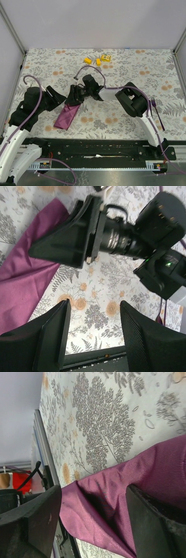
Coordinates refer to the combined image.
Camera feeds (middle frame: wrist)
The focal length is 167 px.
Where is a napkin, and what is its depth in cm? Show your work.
Position in the image: (15, 279)
Endpoints: (5, 259), (46, 288)
Apparent size = √((46 - 5)² + (288 - 259)²) = 50 px
Real size ≈ 8.2 cm
Depth = focal length × real size / apparent size = 167 × 8.2 / 50 = 27.4 cm
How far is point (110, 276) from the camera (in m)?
0.437
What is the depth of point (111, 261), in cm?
43.5
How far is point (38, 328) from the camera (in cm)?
8.2
